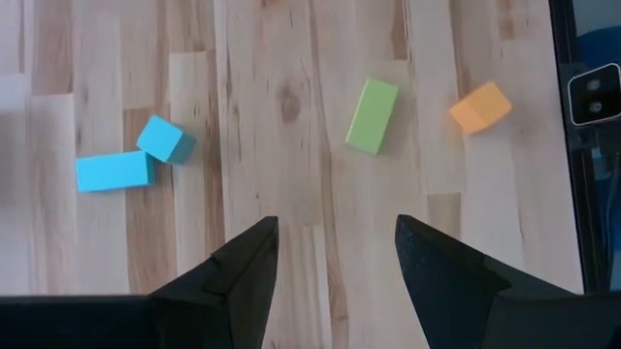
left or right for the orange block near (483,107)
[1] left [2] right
[2] right
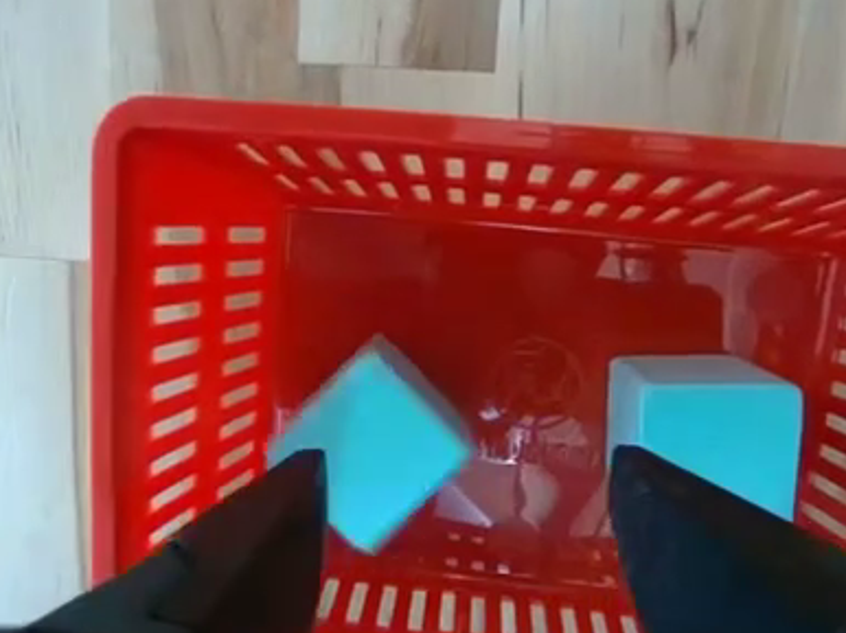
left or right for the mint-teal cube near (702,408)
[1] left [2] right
[2] right
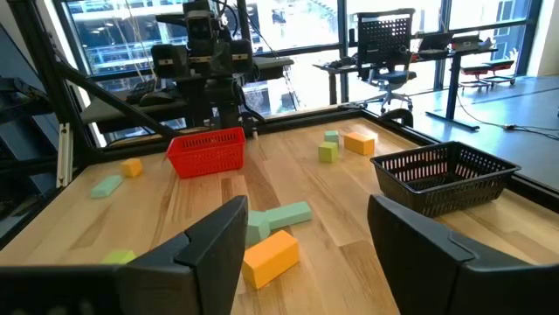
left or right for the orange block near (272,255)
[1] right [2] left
[2] left
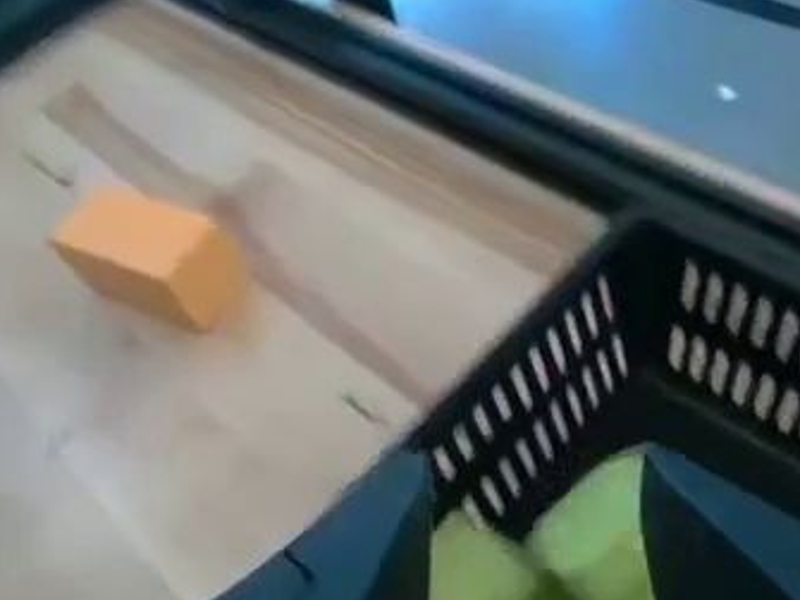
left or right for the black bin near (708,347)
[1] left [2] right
[2] right
